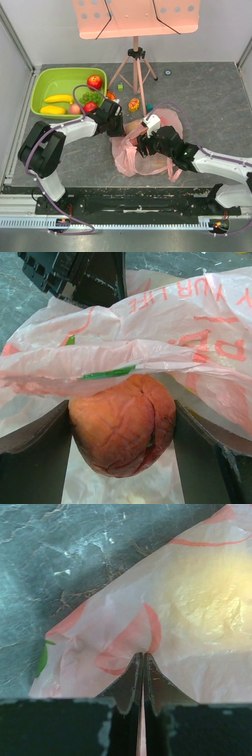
Is the yellow fruit at pixel (217,590) still farther away than 1.6 inches along the line the tool tip is pointing? (Y/N)
N
How far does the yellow fruit at pixel (217,590) sit to either side of the jaws?
About 1.8 inches to the right.
